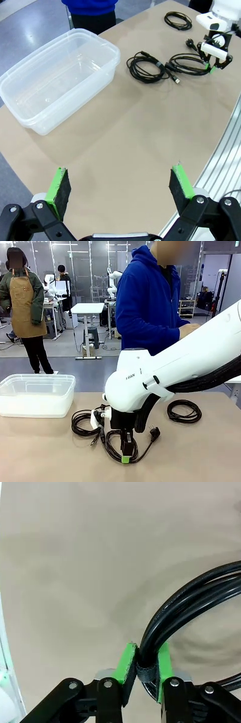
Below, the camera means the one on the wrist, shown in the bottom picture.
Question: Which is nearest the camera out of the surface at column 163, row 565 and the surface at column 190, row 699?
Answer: surface at column 190, row 699

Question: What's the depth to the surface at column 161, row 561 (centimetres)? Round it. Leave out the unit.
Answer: 15

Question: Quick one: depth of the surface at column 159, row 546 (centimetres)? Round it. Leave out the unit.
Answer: 15

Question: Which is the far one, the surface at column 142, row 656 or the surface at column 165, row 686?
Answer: surface at column 142, row 656

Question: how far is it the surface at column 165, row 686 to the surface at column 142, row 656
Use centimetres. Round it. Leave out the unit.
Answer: 4

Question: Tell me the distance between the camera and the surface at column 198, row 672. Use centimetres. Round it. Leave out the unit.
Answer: 17

